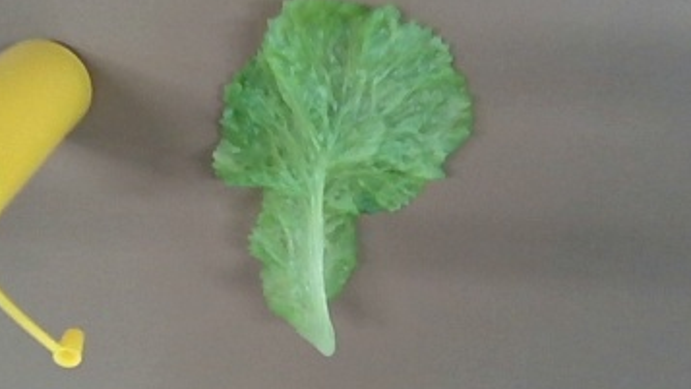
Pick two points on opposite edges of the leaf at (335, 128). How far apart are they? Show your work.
True span ~ 13.6 cm
Opposite edges: (256, 256), (404, 20)
Span in pixels = sqrt((404 - 256)**2 + (256 - 20)**2) = 279 px
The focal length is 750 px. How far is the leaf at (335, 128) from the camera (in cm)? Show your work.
Distance = focal length * true span / span in pixels = 750 * 13.6 / 279 = 36.6 cm
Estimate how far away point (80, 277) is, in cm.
41.2
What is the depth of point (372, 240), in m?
0.399
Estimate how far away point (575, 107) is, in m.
0.368
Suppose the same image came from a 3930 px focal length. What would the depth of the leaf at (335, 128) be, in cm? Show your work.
Distance = focal length * true span / span in pixels = 3930 * 13.6 / 279 = 191.6 cm
